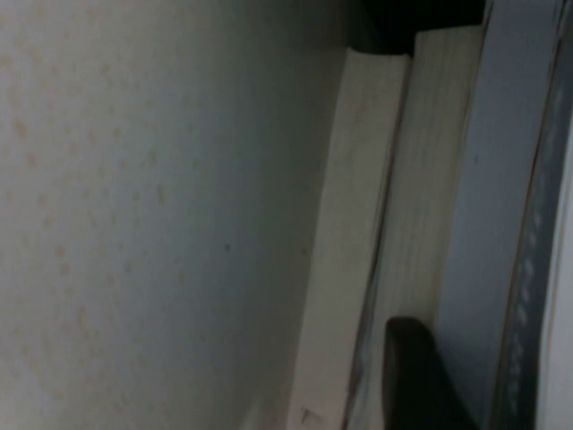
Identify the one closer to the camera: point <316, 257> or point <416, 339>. Point <416, 339>.
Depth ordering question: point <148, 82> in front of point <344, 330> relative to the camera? Yep.
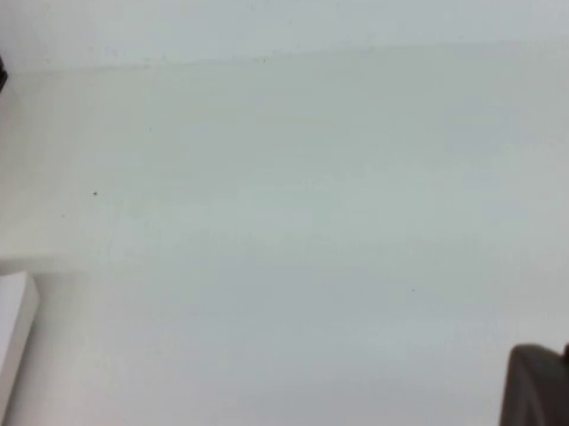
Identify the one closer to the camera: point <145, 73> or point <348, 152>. Point <348, 152>.
